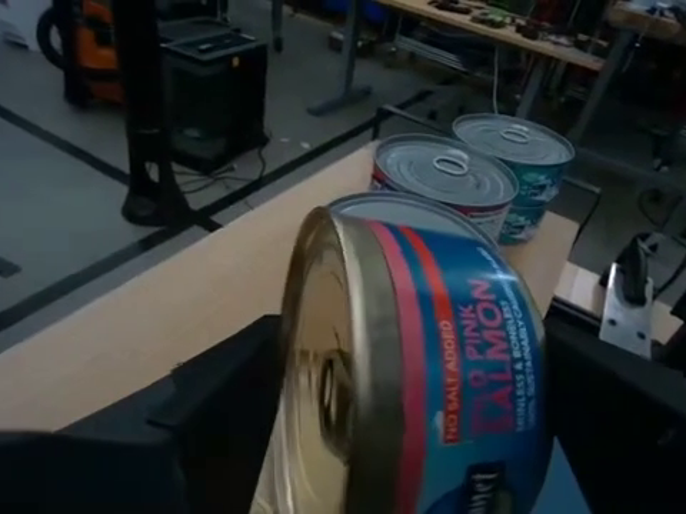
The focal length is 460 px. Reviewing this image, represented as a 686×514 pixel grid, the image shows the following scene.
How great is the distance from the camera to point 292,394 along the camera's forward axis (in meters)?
0.132

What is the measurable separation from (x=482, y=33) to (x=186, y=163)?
61.57 inches

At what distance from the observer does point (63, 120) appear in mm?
2397

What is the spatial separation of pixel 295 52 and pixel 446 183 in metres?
4.035

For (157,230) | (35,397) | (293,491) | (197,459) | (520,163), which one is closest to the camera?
(197,459)

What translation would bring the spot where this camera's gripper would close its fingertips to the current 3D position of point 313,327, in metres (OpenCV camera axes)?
(-0.024, -0.001, 0.016)

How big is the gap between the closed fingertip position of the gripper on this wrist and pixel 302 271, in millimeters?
37

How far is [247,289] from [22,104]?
2.844 m

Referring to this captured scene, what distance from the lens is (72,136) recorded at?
2299 mm

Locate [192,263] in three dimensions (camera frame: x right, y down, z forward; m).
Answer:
(-0.080, 0.004, 0.250)

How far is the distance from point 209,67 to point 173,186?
1.684ft

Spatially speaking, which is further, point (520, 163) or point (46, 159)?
point (46, 159)

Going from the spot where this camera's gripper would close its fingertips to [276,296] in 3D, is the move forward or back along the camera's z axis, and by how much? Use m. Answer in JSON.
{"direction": "forward", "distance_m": 0.130}

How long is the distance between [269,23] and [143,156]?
2752 mm

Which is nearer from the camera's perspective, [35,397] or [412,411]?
[412,411]

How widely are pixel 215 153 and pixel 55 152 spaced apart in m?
0.710

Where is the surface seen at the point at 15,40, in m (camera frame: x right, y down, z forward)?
(-1.943, -1.285, 2.841)

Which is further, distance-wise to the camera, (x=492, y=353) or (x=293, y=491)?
(x=293, y=491)

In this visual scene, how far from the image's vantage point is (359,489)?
0.082 m

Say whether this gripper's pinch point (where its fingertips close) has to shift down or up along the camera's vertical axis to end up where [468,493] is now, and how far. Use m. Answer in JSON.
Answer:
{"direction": "down", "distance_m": 0.024}

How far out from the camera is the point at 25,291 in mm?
1504

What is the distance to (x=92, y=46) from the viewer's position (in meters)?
2.344

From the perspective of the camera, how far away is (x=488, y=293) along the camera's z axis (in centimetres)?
9.5

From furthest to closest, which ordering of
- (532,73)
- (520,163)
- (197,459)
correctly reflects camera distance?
(532,73) > (520,163) > (197,459)

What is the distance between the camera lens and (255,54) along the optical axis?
7.153ft

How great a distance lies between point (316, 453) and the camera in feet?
0.386

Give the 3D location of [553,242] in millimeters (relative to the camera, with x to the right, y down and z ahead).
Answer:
(155, -11, 330)
